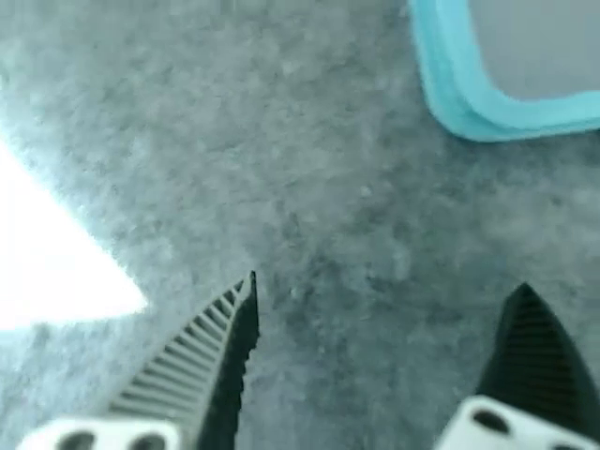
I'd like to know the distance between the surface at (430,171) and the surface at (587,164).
~0.051 meters

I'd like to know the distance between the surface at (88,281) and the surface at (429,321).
~0.119 meters

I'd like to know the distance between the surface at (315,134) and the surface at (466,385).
~0.098 meters

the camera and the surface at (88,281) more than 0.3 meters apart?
No

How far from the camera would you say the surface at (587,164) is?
~0.143 meters

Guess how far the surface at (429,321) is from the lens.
~0.137 meters

